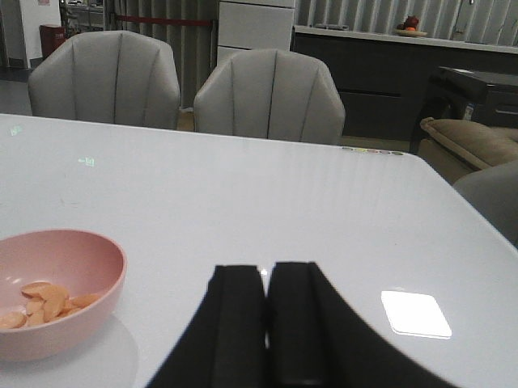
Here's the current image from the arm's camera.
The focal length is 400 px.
nearest to the jaws — the bowl @ (48, 340) or the ham @ (44, 303)?
Answer:
bowl
